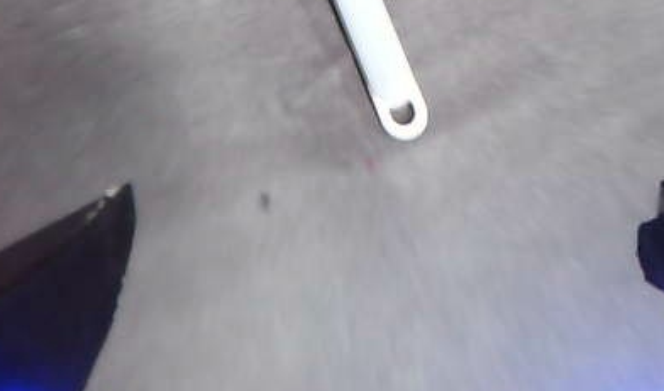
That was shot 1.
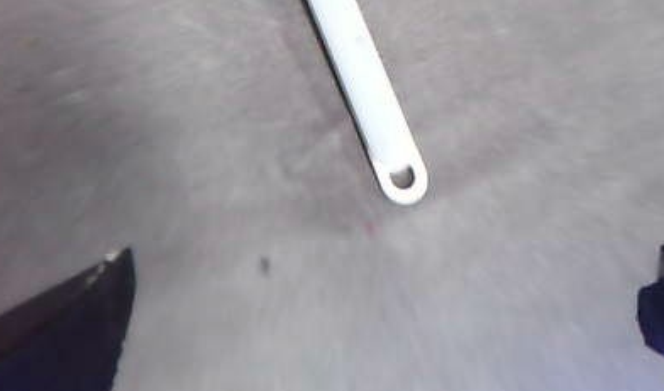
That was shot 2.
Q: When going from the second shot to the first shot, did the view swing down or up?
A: Down
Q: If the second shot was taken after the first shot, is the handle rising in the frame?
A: No
